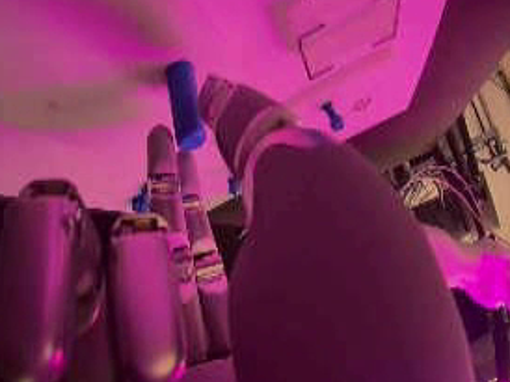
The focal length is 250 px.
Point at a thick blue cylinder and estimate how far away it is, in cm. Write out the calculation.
Location: (190, 135)
Endpoints: (177, 62), (193, 148)
Size in pixels = √((193 − 177)² + (148 − 62)²) = 87 px
Physical size ≈ 4.3 cm
Distance from the camera = focal length × physical size / size in pixels = 250 × 4.3 / 87 = 12.4 cm
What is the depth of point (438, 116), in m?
0.40
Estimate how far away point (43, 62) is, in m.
0.09
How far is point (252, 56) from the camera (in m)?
0.15
